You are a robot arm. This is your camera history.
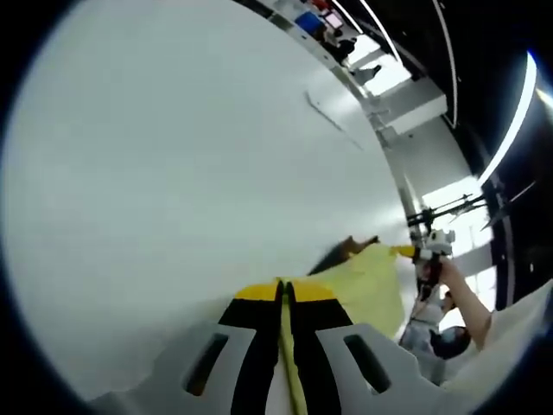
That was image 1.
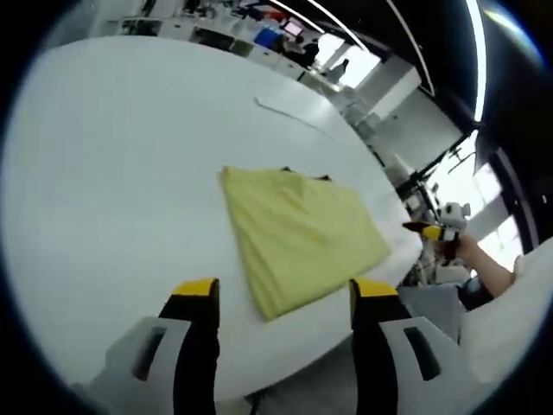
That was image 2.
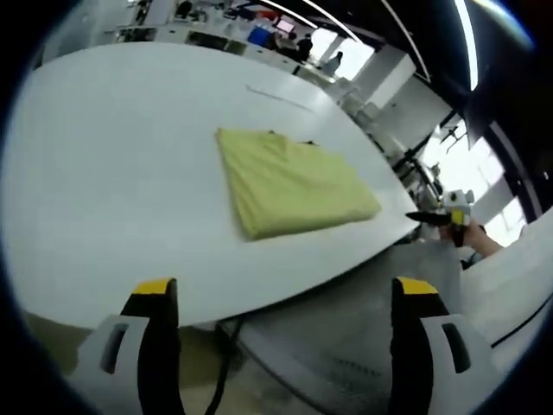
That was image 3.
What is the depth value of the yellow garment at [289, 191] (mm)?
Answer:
290 mm, roughly.
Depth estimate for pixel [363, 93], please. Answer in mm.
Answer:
Roughly 3521 mm from the viewpoint.
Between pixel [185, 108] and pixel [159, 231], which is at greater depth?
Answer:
Pixel [185, 108] is the more distant one.
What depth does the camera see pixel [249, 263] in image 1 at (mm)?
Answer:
It's roughly 124 mm from the lens.
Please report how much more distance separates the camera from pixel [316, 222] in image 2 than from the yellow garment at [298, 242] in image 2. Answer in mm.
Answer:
by 49 mm
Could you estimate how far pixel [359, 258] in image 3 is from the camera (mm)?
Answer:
Roughly 303 mm.
